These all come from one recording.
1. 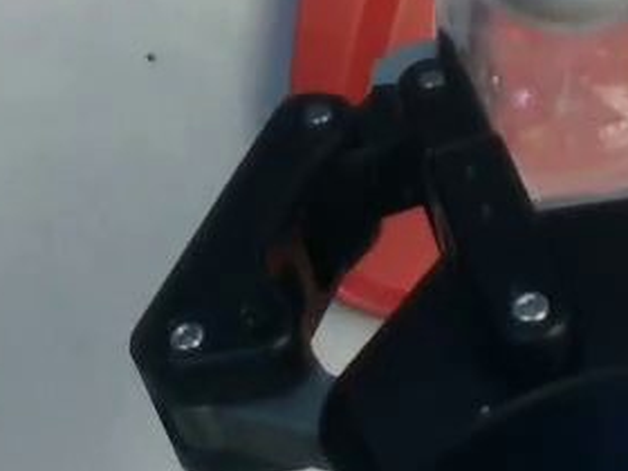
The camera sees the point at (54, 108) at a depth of 0.47 m.
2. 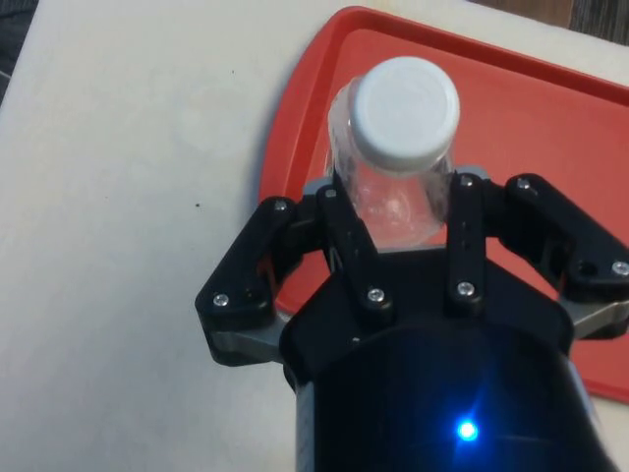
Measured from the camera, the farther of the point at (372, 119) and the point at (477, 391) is the point at (372, 119).
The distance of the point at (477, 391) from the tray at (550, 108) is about 0.46 m.
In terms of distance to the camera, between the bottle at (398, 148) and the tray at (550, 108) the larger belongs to the tray.
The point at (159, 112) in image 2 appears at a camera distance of 0.48 m.
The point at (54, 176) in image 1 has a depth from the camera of 0.47 m.
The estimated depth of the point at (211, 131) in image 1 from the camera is 0.47 m.
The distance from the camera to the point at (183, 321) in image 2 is 0.45 m.
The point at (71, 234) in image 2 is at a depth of 0.45 m.
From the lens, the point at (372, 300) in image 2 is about 0.14 m away.
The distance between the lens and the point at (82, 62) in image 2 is 0.48 m.
